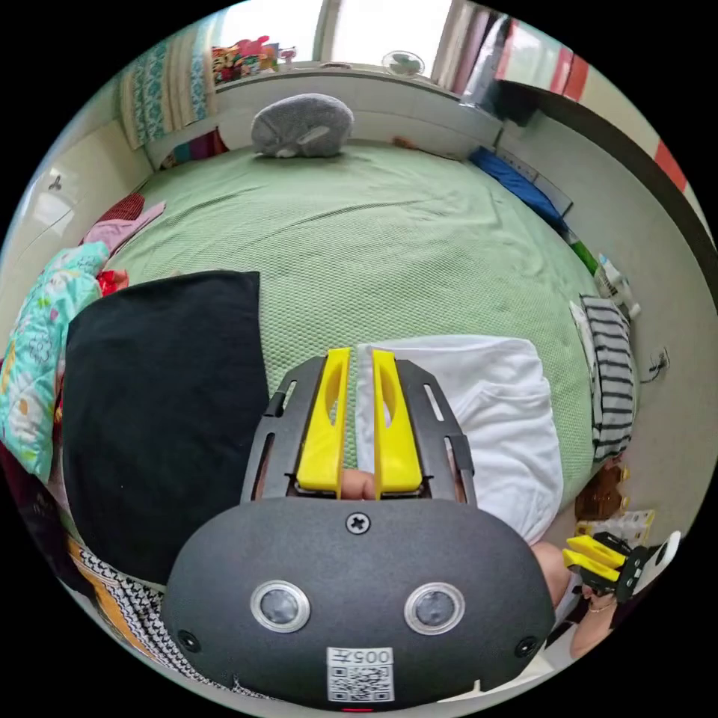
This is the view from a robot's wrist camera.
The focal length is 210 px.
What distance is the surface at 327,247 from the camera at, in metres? It's about 0.333 metres away.
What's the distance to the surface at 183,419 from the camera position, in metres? 0.144 metres, roughly.
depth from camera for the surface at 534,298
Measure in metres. I'd estimate 0.362 metres.
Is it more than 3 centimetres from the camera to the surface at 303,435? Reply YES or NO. YES.
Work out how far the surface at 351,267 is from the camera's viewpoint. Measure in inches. 12.7 inches or so.
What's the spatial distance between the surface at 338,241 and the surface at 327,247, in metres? roughly 0.028 metres
